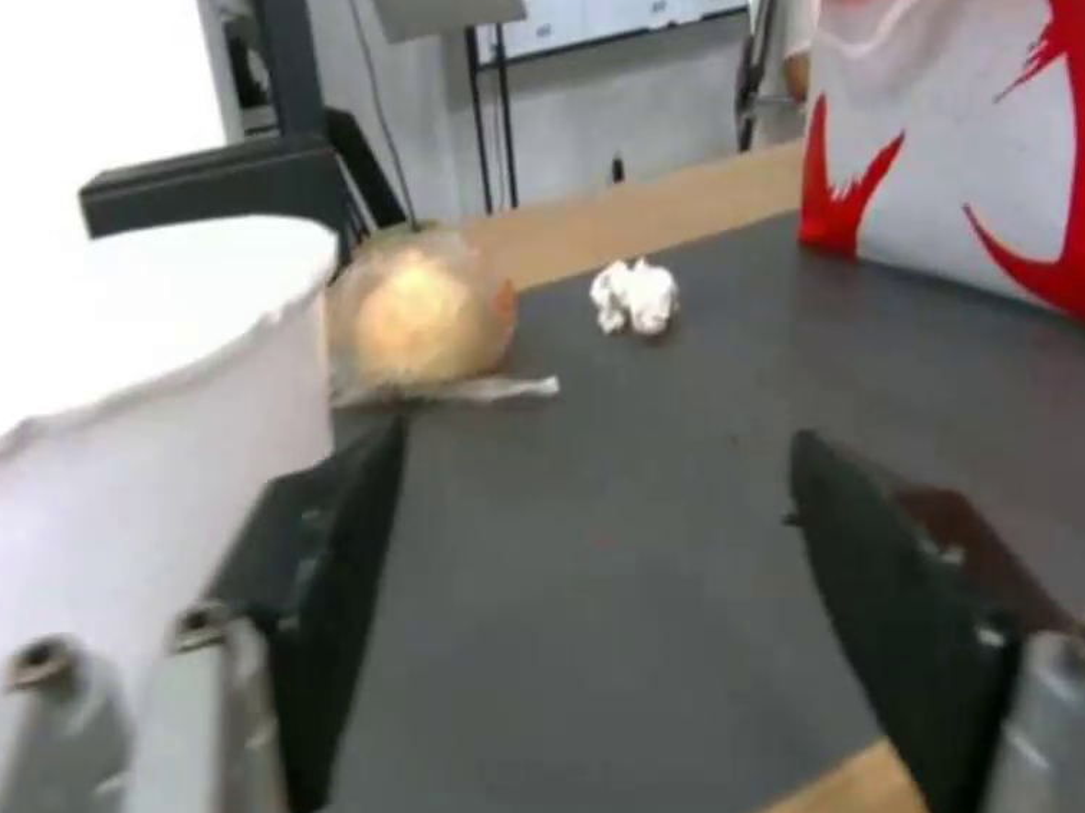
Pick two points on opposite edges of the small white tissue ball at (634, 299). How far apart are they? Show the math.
Real span ≈ 5.4 cm
Endpoints: (593, 303), (679, 295)
Span in the image = √((679 − 593)² + (303 − 295)²) = 86 px
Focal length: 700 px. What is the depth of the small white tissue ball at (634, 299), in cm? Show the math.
Depth = focal length × real span / span in the image = 700 × 5.4 / 86 = 44.0 cm
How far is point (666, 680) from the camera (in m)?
0.20
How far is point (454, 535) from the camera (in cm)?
27.2
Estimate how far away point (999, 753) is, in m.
0.09
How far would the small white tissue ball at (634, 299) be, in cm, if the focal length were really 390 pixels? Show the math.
Depth = focal length × real span / span in the image = 390 × 5.4 / 86 = 24.5 cm
